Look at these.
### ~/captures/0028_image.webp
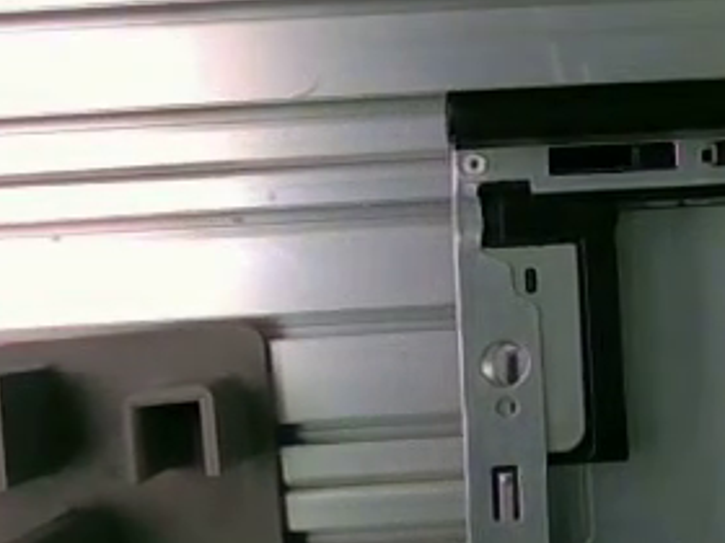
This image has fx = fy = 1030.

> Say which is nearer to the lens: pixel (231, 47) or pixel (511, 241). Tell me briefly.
Pixel (511, 241), it seems.
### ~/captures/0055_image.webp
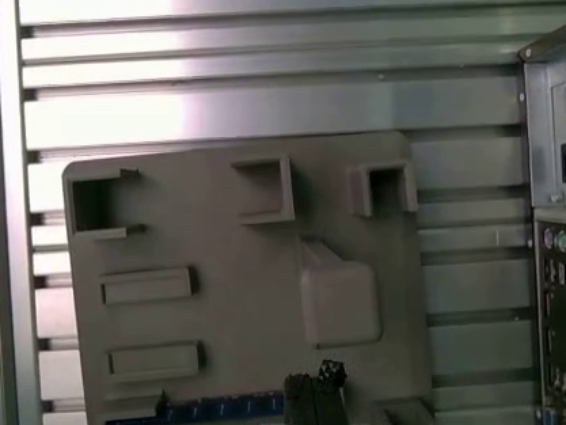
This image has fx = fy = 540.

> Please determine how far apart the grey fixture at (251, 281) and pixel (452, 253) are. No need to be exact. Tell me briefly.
Roughly 13 centimetres in a straight line.
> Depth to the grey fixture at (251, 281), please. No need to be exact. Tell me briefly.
Depth: 34 centimetres.
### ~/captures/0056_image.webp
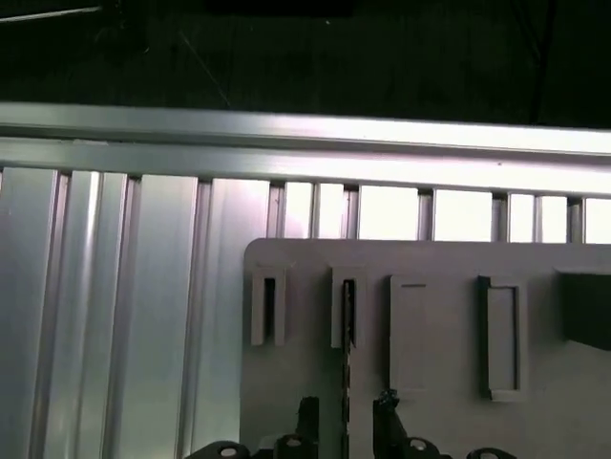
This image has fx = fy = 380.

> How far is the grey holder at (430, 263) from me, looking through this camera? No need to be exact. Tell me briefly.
The camera is 19 centimetres from the grey holder at (430, 263).
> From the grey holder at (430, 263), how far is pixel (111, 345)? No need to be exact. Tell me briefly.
The distance is about 17 centimetres.
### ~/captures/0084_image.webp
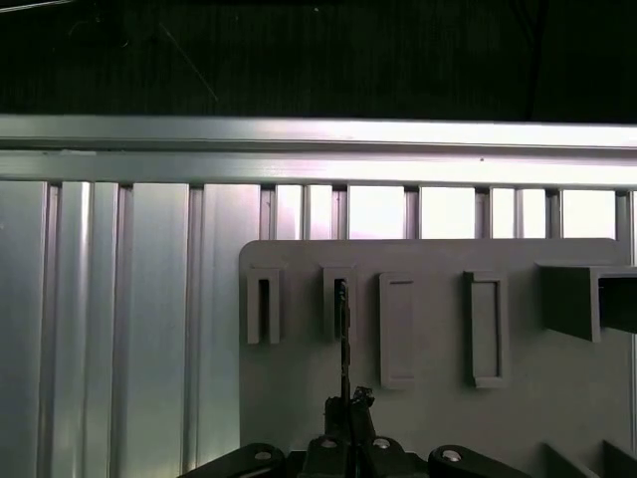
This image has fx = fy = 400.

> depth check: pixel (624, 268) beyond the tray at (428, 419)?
No.
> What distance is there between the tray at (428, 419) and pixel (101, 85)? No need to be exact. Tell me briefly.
~115 centimetres
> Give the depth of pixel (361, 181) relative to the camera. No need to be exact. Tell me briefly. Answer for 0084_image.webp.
Roughly 22 centimetres from the viewpoint.
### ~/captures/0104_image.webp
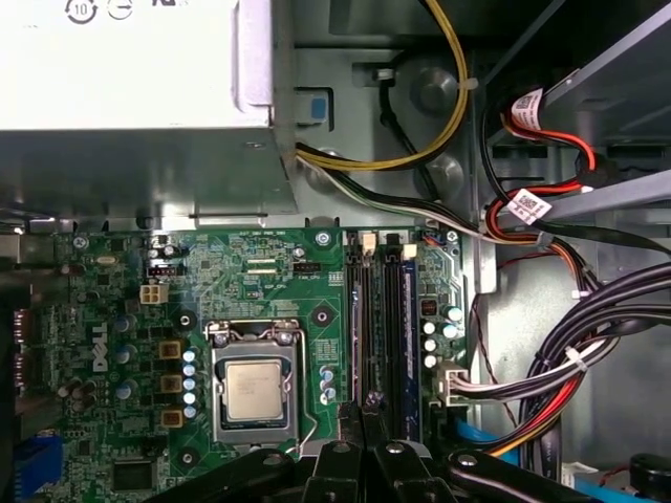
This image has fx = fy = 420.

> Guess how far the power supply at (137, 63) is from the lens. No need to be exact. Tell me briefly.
9 centimetres from the camera.
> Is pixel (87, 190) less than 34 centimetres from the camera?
Yes.
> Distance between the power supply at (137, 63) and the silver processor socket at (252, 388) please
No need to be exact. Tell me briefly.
Looks like 17 centimetres.
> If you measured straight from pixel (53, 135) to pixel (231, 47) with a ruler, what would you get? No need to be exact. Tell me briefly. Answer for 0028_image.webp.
My estimate is 7 centimetres.
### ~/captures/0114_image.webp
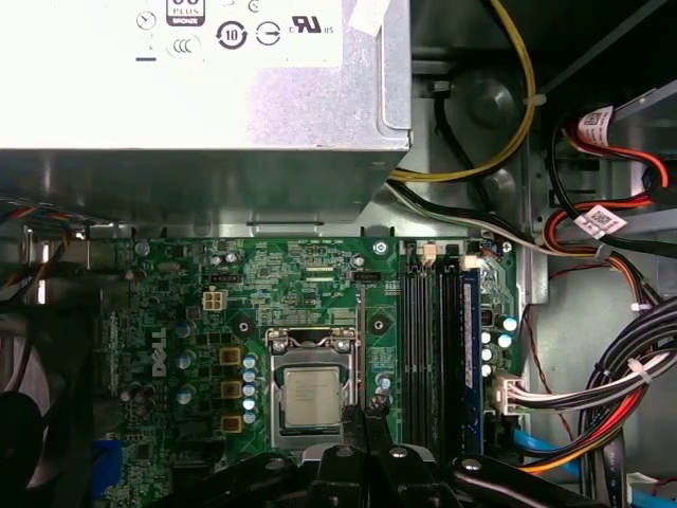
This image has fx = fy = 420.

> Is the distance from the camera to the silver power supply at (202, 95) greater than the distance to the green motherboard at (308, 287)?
No.
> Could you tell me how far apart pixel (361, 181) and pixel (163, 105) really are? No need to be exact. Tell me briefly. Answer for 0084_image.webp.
The distance is about 97 centimetres.
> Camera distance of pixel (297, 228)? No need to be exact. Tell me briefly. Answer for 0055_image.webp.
Looks like 34 centimetres.
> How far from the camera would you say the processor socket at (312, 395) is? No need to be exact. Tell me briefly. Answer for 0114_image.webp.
That's 23 centimetres.
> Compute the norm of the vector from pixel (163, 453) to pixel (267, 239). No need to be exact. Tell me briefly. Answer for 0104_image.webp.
roughly 13 centimetres
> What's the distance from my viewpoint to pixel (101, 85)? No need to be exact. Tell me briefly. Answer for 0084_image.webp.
I'd say 103 centimetres.
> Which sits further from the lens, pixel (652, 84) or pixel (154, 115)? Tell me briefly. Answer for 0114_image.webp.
It would be pixel (652, 84).
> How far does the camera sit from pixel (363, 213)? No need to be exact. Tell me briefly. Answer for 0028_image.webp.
Around 38 centimetres.
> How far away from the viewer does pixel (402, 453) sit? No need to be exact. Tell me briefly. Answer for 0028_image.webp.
Close to 38 centimetres.
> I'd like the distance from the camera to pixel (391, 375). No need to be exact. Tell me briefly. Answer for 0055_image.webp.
34 centimetres.
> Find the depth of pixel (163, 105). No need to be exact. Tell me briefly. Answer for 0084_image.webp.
About 103 centimetres.
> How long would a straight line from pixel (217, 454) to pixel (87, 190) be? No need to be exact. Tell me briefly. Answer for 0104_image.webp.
approx 15 centimetres
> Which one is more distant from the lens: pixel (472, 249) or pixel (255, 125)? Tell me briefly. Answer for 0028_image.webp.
Probably pixel (255, 125).
